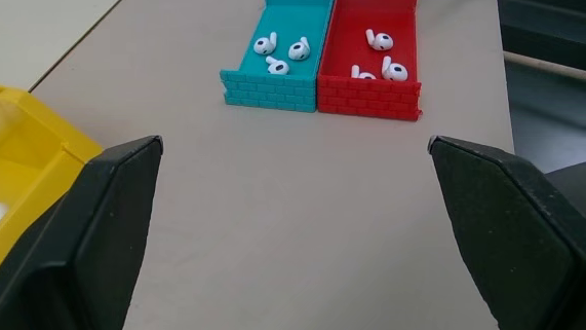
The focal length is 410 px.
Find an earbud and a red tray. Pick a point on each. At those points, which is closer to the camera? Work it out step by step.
Earbud: pixel (382, 41), depth ≈ 33.7 cm
Red tray: pixel (379, 5), depth ≈ 38.2 cm
Depths: 33.7 < 38.2
Closer to the camera: earbud
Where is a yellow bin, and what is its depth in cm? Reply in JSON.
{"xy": [35, 153], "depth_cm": 27.3}
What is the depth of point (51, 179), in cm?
23.5
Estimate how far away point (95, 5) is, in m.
0.449
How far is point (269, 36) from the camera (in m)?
0.375
